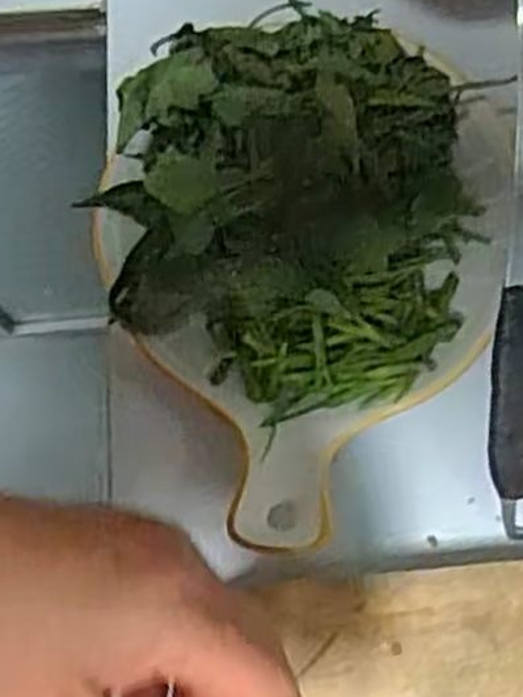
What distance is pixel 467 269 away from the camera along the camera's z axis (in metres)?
0.46

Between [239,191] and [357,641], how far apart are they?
19.1 centimetres

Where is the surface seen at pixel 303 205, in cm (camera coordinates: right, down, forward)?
(1.8, -6.0, 41.6)

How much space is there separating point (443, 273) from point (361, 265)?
0.05 m

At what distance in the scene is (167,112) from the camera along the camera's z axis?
16.78 inches

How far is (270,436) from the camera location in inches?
17.33

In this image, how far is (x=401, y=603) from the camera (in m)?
0.41

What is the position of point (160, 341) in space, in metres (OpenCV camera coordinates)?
(-0.044, -0.004, 0.451)

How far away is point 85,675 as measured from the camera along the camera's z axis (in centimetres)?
25.9

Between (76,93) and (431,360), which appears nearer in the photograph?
(431,360)

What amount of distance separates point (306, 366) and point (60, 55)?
0.885 feet

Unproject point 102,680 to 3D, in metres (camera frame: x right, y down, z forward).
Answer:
(-0.039, 0.084, 0.261)

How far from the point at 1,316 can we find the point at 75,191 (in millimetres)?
329

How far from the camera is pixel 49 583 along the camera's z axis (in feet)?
0.86

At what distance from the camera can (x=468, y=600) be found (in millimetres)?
404

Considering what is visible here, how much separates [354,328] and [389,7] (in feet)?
0.64

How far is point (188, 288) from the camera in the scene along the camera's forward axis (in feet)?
1.46

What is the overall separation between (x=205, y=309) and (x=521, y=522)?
0.554ft

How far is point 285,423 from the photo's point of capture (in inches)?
17.26

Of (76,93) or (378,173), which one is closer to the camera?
(378,173)
